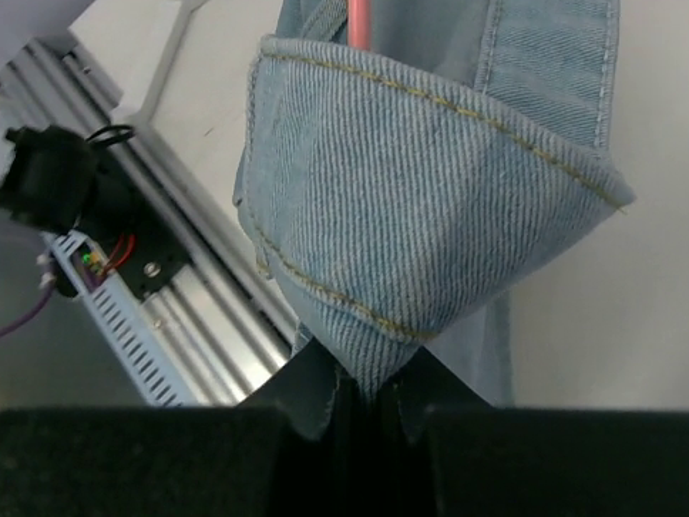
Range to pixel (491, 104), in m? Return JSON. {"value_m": 0.084}
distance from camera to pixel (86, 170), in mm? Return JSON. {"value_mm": 495}
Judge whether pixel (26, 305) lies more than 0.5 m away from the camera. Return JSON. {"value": true}
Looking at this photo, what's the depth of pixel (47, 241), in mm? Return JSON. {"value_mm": 629}
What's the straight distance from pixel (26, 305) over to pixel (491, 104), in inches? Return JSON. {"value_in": 25.7}
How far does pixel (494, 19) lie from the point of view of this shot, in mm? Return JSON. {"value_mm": 181}
